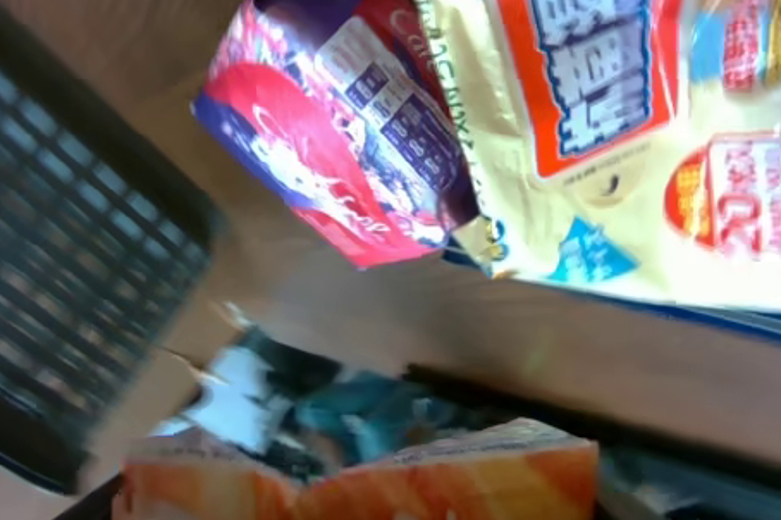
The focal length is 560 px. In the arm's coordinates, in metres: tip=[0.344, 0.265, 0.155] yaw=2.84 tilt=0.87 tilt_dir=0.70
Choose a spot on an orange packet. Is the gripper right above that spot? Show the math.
Orange packet: pixel (367, 488)
Spot straight below the gripper: (630, 40)
Error right in the image ≈ 0.001 m
Error up in the image ≈ 0.022 m (as if seen from straight overhead; perspective puts the point's pixel below the landing spot)
Image right, in the arm's axes = (cos(yaw), sin(yaw)) = (cos(2.84), sin(2.84)) = (-0.955, 0.297)
Image up, in the arm's axes = (-sin(yaw), cos(yaw)) = (-0.297, -0.955)
Move = error right × image right + error up × image up = 0.001 × (-0.955, 0.297) + 0.022 × (-0.297, -0.955) = (-0.007, -0.021) m
Target = tip + move = (0.344, 0.265) + (-0.007, -0.021) = (0.337, 0.244) m
Distance to move = √((-0.007)² + (-0.021)²) = 0.022 m
Lined up (within 0.02 m)? 0.022 ≥ 0.02, so no
